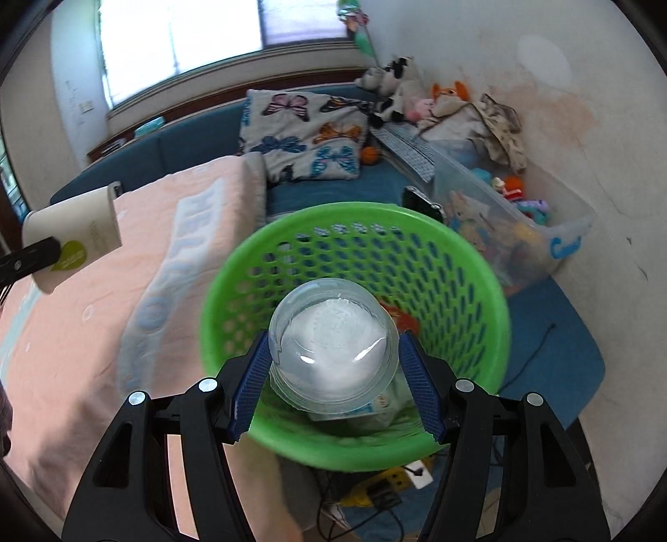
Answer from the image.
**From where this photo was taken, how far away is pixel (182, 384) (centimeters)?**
16.9

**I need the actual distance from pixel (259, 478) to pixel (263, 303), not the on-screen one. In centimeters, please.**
18.7

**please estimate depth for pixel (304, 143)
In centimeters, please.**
100.6

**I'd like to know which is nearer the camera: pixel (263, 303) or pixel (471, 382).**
pixel (471, 382)

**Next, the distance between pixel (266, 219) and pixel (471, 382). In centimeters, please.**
86.6

